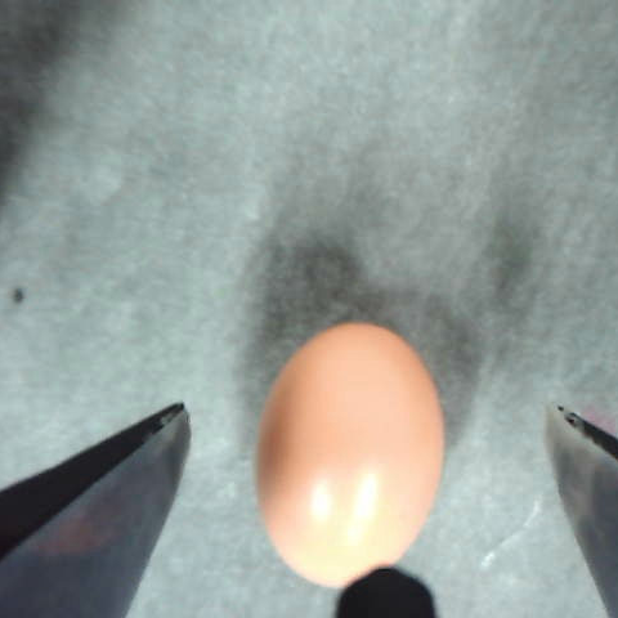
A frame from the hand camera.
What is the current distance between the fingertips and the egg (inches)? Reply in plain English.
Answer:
The gap between the jaw tips and the egg is about 0.5 inches.
